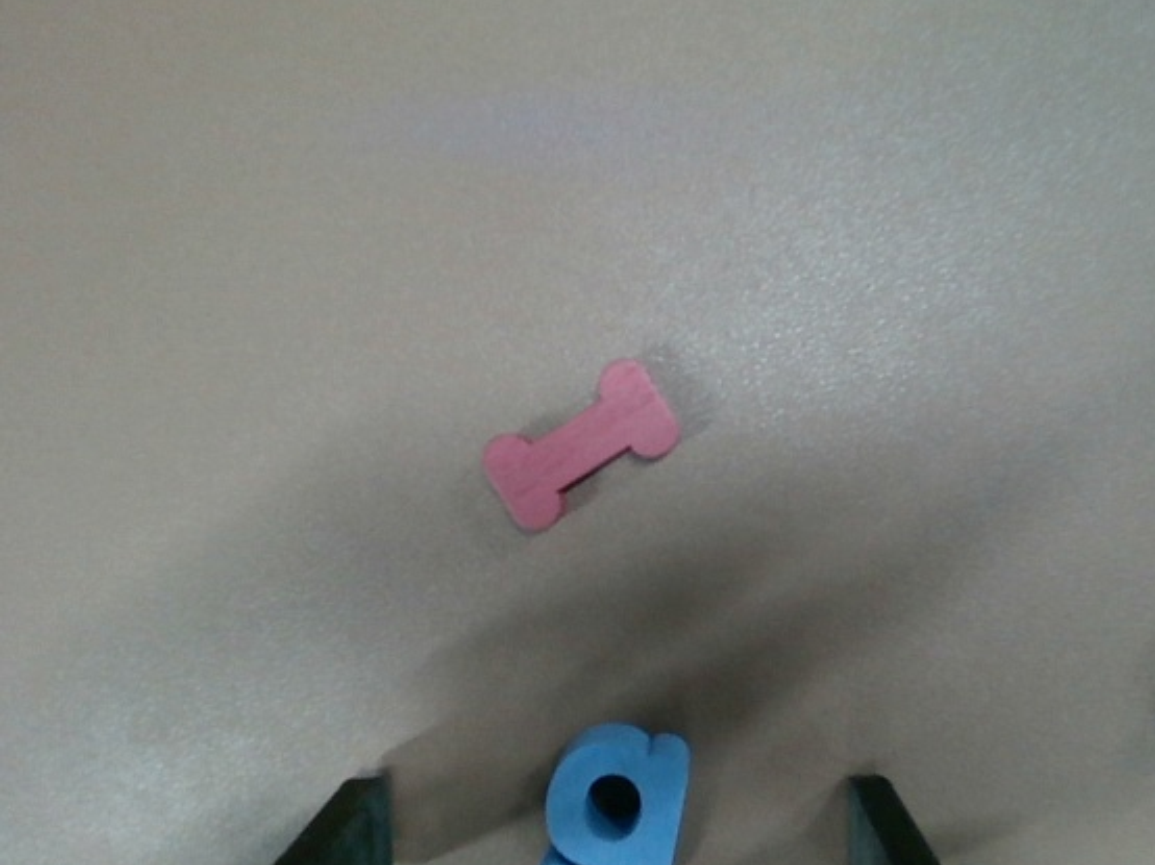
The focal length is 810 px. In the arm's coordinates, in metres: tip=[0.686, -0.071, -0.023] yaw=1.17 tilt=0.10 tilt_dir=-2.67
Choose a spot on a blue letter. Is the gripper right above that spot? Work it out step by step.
Blue letter: at (618, 782)
Spot straight below the gripper: (618, 788)
Gap right in the image ≈ 0.003 m
Gap up in the image ≈ 0.009 m
Image right, in the arm's axes = (cos(yaw), sin(yaw)) = (cos(1.17), sin(1.17)) = (0.390, 0.921)
Image up, in the arm's axes = (-sin(yaw), cos(yaw)) = (-0.921, 0.390)
Move = gap right × image right + gap up × image up = 0.003 × (0.390, 0.921) + 0.009 × (-0.921, 0.390) = (-0.007, 0.006) m
New position = tip + move = (0.686, -0.071) + (-0.007, 0.006) = (0.679, -0.065) m
Distance to move = √((-0.007)² + 0.006²) = 0.009 m
Lined up (within 0.02 m)? 0.009 < 0.02, so yes
